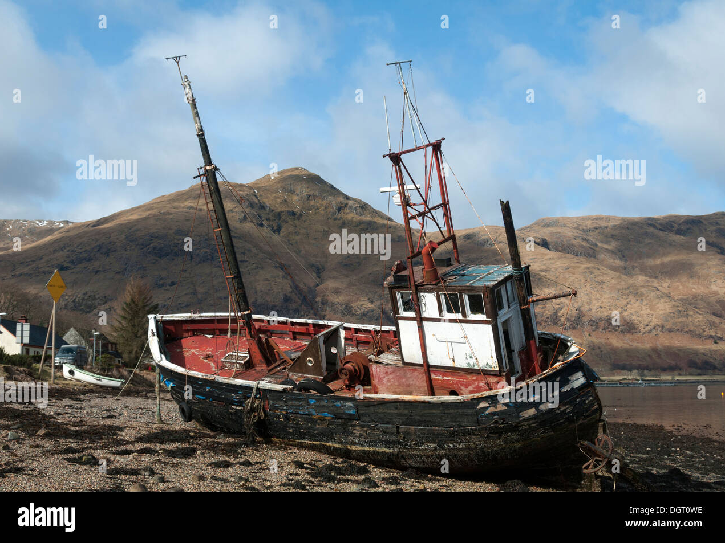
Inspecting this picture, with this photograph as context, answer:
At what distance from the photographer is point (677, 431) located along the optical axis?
103 ft

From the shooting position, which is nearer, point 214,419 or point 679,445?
point 214,419

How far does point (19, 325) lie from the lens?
46.8 m

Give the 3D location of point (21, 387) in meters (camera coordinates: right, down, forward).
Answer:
(-13.88, 4.75, 21.39)

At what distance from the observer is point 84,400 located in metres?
22.5

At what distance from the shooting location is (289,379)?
16708mm

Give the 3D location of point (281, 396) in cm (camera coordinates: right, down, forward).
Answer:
(-237, 365, 1537)

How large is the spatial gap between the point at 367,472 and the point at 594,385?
6196mm

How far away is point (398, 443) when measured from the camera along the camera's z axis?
13919 millimetres

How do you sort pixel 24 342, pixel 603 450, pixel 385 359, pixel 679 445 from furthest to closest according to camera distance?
1. pixel 24 342
2. pixel 679 445
3. pixel 385 359
4. pixel 603 450

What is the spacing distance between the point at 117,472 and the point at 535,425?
9565 mm

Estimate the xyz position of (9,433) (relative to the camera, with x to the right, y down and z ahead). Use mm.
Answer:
(-8934, 4121, 13293)

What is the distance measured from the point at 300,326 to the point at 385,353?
711 cm

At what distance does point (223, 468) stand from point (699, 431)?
3062 centimetres

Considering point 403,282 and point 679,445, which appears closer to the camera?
point 403,282

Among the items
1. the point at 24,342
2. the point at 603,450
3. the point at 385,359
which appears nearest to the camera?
the point at 603,450

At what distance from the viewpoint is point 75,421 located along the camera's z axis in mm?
16909

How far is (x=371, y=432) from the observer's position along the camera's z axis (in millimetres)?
14189

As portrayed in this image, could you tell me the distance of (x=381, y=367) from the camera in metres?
14.8

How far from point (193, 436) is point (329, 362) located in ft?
16.0

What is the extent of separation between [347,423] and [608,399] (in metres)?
48.7

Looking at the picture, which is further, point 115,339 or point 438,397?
point 115,339

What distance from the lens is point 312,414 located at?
14.9 metres
